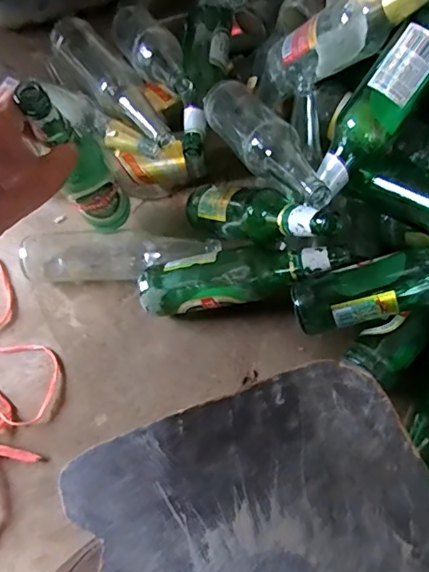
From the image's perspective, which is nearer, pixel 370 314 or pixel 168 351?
pixel 370 314

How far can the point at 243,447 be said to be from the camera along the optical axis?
1.331 ft

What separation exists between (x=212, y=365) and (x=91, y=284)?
213mm

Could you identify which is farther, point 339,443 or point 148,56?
point 148,56

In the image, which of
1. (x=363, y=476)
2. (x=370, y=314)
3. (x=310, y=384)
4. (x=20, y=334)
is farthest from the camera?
(x=20, y=334)

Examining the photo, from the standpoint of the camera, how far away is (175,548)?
0.374m

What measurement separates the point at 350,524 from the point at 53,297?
1.679 feet

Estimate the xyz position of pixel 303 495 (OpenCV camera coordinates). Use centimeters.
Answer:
(7.2, 16.9, 38.3)

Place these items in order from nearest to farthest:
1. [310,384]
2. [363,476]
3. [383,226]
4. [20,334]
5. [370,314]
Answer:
[363,476], [310,384], [370,314], [383,226], [20,334]

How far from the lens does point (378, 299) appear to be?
543mm

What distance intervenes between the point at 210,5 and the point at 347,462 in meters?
0.702

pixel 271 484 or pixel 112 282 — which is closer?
pixel 271 484

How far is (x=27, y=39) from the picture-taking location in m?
1.015

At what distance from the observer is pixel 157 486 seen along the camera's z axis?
399 millimetres

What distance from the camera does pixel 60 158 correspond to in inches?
19.12

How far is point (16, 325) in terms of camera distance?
706 millimetres

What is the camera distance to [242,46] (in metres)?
0.856

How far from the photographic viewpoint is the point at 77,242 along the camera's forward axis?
71.6cm

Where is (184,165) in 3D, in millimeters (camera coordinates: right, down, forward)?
(-44, -178, 757)

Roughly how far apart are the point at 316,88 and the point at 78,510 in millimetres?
570

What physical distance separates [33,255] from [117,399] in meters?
0.227

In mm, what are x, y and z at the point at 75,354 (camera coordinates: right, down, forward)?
(-189, 94, 679)

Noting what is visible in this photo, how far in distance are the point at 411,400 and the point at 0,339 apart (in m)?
0.554
